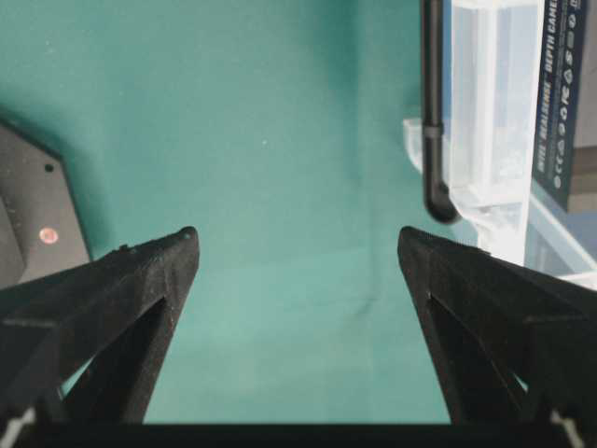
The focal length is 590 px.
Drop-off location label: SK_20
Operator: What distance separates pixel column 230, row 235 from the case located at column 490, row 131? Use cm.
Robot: 21.9
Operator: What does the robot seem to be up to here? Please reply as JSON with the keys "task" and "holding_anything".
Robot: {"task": "hovering with an open gripper over a work surface, perhaps about to pick something up", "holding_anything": false}
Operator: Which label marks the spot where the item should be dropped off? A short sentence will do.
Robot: The drop-off spot is labelled SK_20.
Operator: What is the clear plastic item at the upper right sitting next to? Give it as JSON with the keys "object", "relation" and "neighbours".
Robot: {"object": "clear plastic item", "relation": "next to", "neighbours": ["black rod with a bent end", "box with Intel RealSense Depth Camera printed on it"]}
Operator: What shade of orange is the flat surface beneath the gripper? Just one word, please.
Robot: Green
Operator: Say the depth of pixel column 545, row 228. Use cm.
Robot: 28.6
